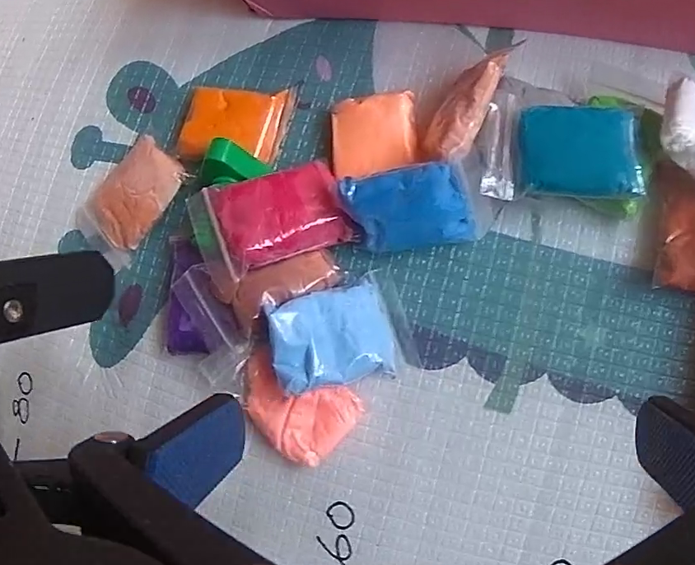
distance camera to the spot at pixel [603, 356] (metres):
0.248
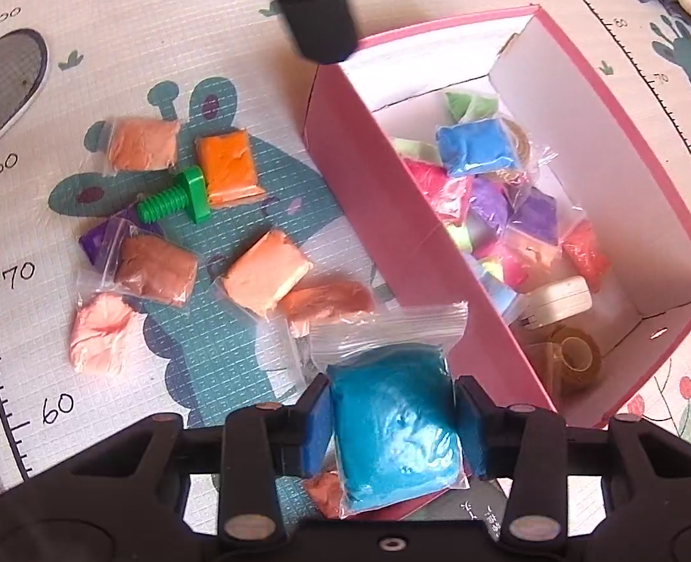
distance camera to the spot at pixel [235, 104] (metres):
0.373
